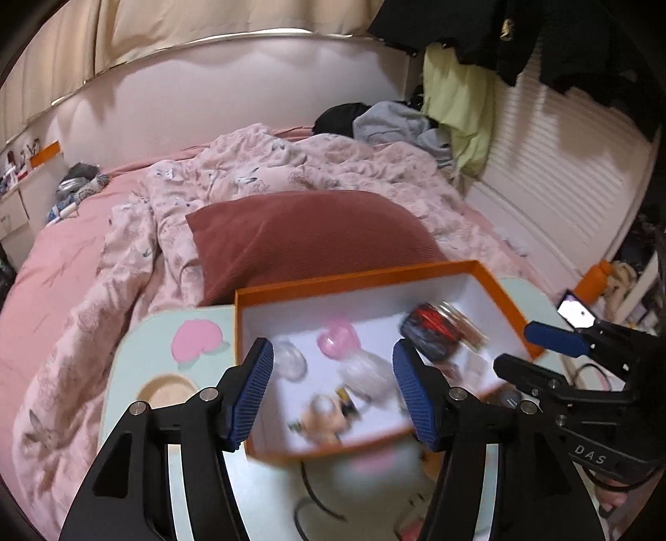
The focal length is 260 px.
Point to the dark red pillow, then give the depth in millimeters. (309, 233), 275 mm
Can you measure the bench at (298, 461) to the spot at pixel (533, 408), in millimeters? No bench in view, so I can't say.
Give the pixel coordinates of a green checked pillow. I can't spot any green checked pillow.
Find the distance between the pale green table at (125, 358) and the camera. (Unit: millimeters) 199 mm, roughly.
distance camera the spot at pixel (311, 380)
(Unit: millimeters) The depth is 209 mm.
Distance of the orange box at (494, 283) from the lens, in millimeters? Its depth is about 220 mm.
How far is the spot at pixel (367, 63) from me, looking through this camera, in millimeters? Its depth is about 896 mm.
